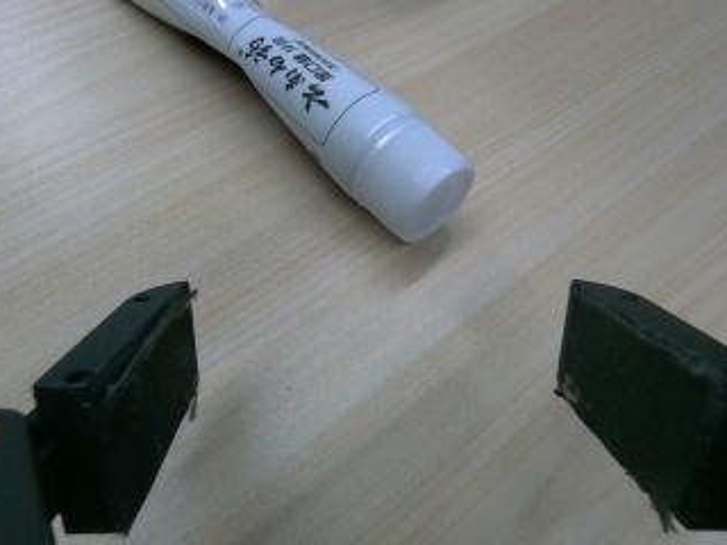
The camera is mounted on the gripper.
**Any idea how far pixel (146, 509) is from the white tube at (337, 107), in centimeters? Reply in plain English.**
distance from pixel (146, 509) to the white tube at (337, 107) is roughly 10.5 centimeters

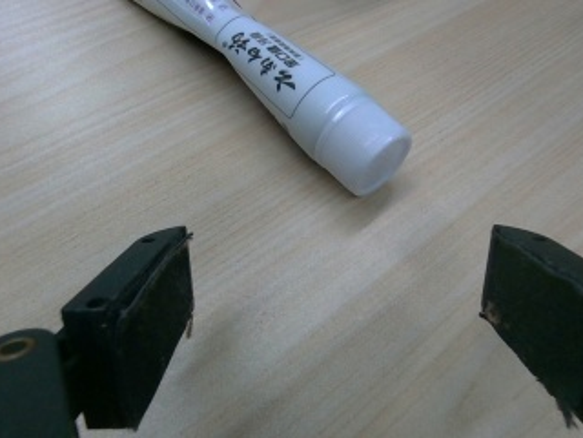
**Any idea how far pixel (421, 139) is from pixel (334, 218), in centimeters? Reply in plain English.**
distance from pixel (421, 139) to pixel (334, 218) is roughly 5.3 centimeters

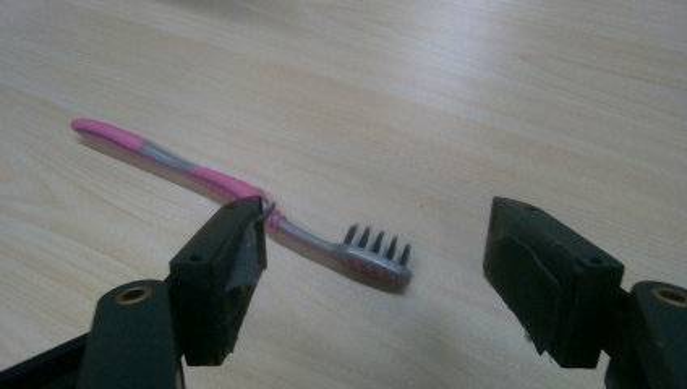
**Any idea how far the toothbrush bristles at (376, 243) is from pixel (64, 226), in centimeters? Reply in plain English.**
distance from the toothbrush bristles at (376, 243) to pixel (64, 226) is roughly 14.5 centimeters

